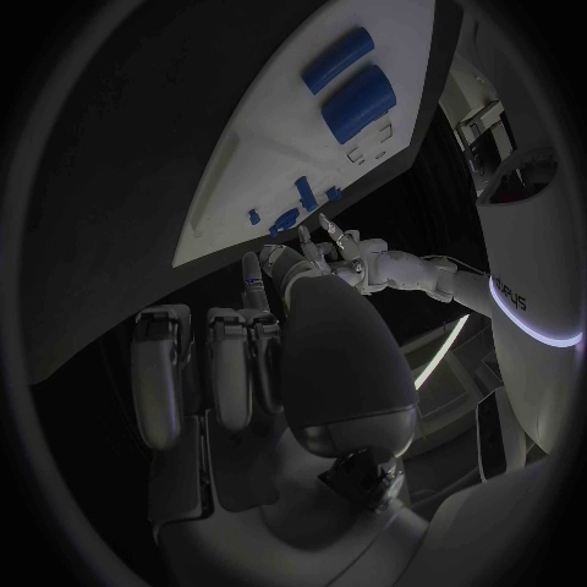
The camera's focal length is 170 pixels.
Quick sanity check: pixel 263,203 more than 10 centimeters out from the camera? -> Yep.
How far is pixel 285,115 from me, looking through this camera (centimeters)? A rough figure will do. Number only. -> 10
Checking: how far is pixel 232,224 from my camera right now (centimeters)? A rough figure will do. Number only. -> 20
